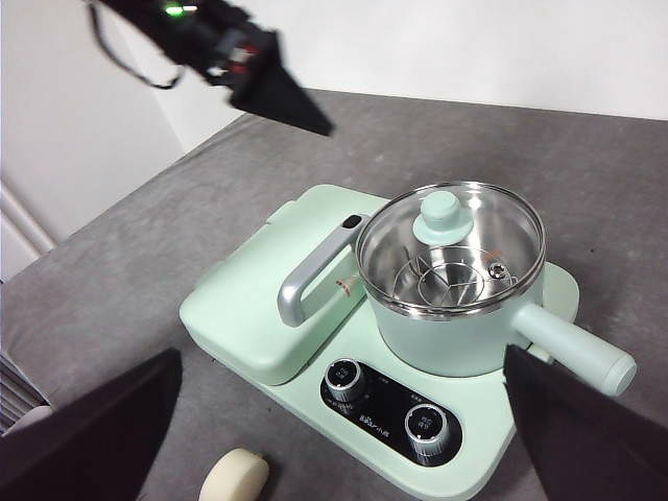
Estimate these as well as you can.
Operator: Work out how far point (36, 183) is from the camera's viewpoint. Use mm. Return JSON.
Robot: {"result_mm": 1329}
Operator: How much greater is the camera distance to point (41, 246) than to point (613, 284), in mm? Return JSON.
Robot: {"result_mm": 901}
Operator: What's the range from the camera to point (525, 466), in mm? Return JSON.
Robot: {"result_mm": 390}
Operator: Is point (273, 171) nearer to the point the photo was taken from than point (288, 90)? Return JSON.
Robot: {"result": false}
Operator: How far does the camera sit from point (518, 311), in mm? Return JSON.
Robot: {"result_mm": 358}
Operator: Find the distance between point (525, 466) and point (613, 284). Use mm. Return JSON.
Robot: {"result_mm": 219}
